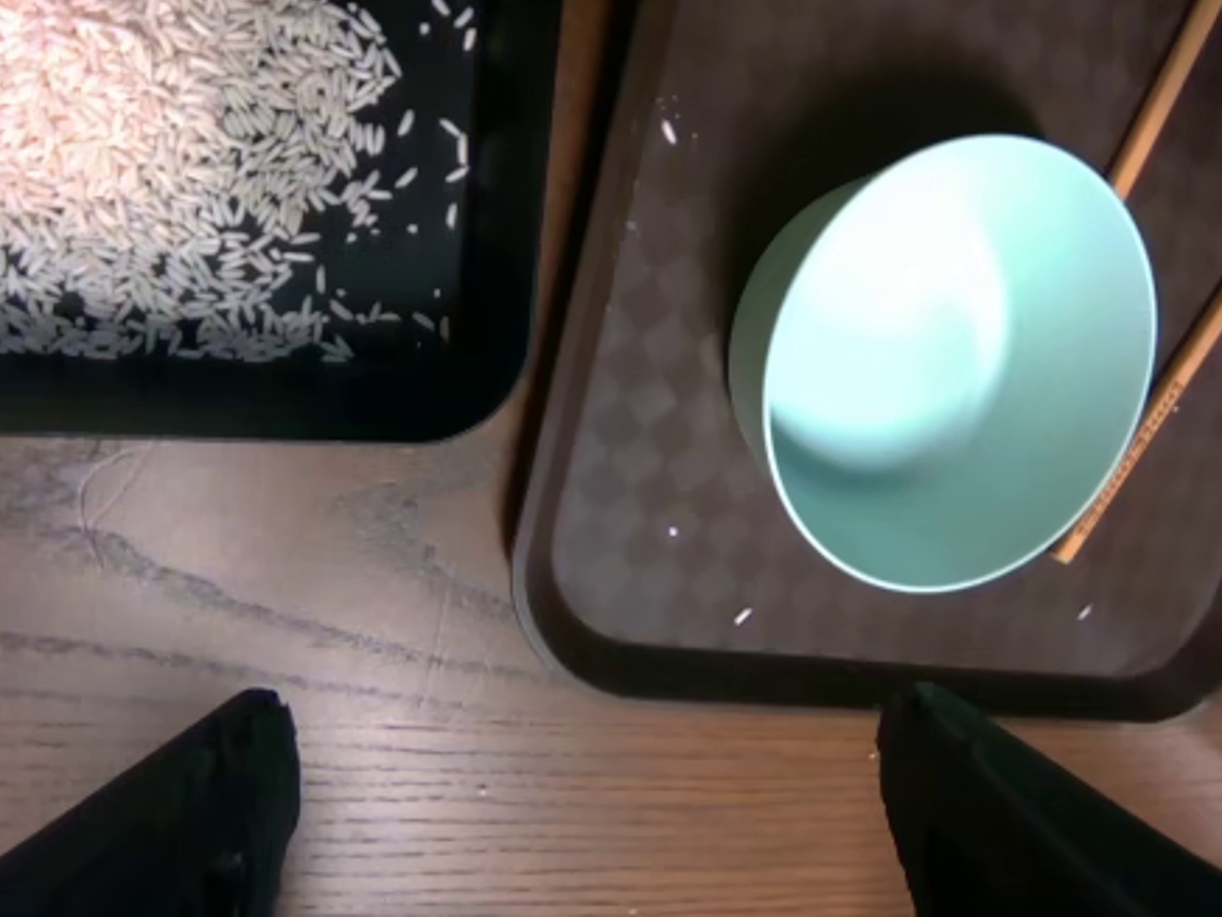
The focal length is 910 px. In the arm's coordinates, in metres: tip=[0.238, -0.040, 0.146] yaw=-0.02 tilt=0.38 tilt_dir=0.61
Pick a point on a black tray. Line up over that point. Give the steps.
Black tray: pixel (402, 396)
Where the gripper would land: (421, 456)
Gap right in the image ≈ -0.001 m
Gap up in the image ≈ 0.008 m
Image right, in the arm's axes = (cos(yaw), sin(yaw)) = (cos(-0.02), sin(-0.02)) = (1.000, -0.020)
Image up, in the arm's axes = (-sin(yaw), cos(yaw)) = (0.020, 1.000)
Move = gap right × image right + gap up × image up = -0.001 × (1.000, -0.020) + 0.008 × (0.020, 1.000) = (-0.001, 0.008) m
New position = tip + move = (0.238, -0.040) + (-0.001, 0.008) = (0.237, -0.032) m
Length of the move = √((-0.001)² + 0.008²) = 0.008 m
Lined up before moving (within 0.02 m)? 0.008 < 0.02, so yes
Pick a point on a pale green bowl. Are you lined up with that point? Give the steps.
Pale green bowl: pixel (945, 312)
Where the gripper would land: (421, 456)
Gap right in the image ≈ 0.161 m
Gap up in the image ≈ 0.022 m
Image right, in the arm's axes = (cos(yaw), sin(yaw)) = (cos(-0.02), sin(-0.02)) = (1.000, -0.020)
Image up, in the arm's axes = (-sin(yaw), cos(yaw)) = (0.020, 1.000)
Move = gap right × image right + gap up × image up = 0.161 × (1.000, -0.020) + 0.022 × (0.020, 1.000) = (0.161, 0.019) m
New position = tip + move = (0.238, -0.040) + (0.161, 0.019) = (0.399, -0.021) m
Length of the move = √(0.161² + 0.019²) = 0.162 m
Lined up (within 0.02 m)? 0.162 ≥ 0.02, so no
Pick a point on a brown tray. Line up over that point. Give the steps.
Brown tray: pixel (870, 32)
Where the gripper would land: (421, 456)
Gap right in the image ≈ 0.130 m
Gap up in the image ≈ 0.100 m
Image right, in the arm's axes = (cos(yaw), sin(yaw)) = (cos(-0.02), sin(-0.02)) = (1.000, -0.020)
Image up, in the arm's axes = (-sin(yaw), cos(yaw)) = (0.020, 1.000)
Move = gap right × image right + gap up × image up = 0.130 × (1.000, -0.020) + 0.100 × (0.020, 1.000) = (0.132, 0.097) m
New position = tip + move = (0.238, -0.040) + (0.132, 0.097) = (0.370, 0.057) m
Length of the move = √(0.132² + 0.097²) = 0.164 m
Lined up before moving (within 0.02 m)? 0.164 ≥ 0.02, so no
